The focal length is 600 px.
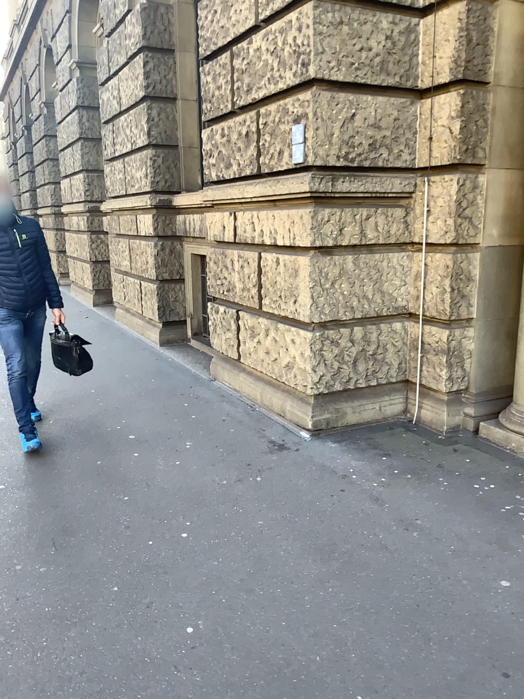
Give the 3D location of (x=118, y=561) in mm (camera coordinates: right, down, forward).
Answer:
(-640, 945, 2702)

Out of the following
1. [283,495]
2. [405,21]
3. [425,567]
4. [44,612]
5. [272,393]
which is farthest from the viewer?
[272,393]

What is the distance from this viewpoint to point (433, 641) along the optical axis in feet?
7.19

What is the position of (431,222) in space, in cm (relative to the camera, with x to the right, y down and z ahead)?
(116, -86, 411)

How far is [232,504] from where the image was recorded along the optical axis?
324 centimetres

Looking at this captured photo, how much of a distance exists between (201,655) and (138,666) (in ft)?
0.71

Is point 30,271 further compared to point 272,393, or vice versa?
point 272,393

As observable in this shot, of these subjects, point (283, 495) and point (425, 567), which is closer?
point (425, 567)

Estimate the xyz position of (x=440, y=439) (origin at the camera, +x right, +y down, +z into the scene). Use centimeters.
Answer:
(122, 61, 414)

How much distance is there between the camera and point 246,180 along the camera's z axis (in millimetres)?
4581

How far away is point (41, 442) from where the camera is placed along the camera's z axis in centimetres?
413

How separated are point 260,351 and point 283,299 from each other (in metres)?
0.54

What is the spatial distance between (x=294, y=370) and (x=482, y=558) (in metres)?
2.01

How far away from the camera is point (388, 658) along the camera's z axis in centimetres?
211

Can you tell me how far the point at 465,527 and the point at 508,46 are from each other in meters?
3.05

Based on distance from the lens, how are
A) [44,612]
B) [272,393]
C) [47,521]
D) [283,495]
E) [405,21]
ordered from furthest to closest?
[272,393], [405,21], [283,495], [47,521], [44,612]

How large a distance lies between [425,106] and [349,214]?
2.88 feet

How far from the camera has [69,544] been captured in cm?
284

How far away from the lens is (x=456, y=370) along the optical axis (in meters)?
4.19

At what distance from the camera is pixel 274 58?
4095 millimetres

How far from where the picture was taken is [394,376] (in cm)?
452

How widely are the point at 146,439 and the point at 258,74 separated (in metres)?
2.71

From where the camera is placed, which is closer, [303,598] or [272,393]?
[303,598]
